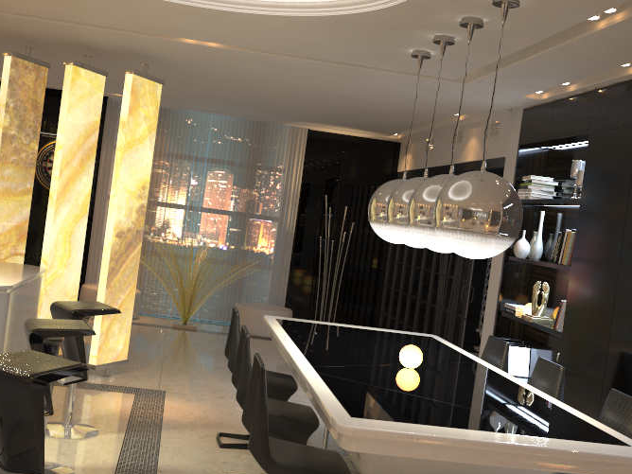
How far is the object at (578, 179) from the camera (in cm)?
620.5
